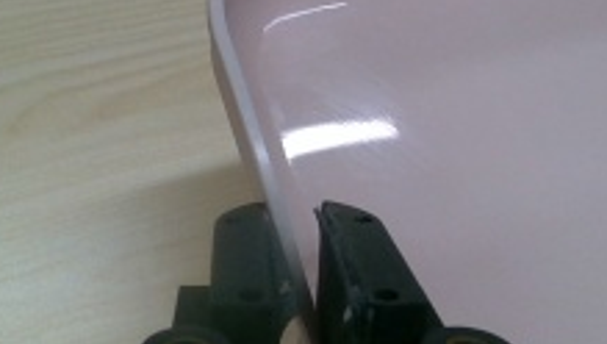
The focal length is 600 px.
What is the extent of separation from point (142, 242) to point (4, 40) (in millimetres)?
95

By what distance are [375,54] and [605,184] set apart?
0.081 m

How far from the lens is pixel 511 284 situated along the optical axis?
179mm

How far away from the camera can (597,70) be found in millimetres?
201

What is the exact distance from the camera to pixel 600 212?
0.629 ft

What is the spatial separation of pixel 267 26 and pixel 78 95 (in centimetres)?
9.3

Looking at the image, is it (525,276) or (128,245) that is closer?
(525,276)

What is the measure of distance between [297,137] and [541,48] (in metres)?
0.084

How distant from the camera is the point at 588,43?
7.96 inches

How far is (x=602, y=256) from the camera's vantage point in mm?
189

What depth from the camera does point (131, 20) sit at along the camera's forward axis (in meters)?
0.243

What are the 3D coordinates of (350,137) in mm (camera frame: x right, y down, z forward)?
(13, -10, 174)

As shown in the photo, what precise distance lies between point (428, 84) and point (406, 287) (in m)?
0.113

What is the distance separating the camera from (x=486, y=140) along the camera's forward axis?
0.186m

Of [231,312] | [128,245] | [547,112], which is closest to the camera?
[231,312]

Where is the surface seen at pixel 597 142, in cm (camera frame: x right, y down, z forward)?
(8.9, -0.8, 19.6)

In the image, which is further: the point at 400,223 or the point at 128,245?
the point at 128,245

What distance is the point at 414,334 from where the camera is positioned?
0.257ft

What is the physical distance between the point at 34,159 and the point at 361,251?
16.7cm

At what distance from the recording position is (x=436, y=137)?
181mm

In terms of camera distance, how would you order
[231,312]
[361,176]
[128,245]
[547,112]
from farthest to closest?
[128,245] > [547,112] > [361,176] > [231,312]

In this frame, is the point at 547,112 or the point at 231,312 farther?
the point at 547,112

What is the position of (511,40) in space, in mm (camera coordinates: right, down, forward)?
(63, -40, 195)
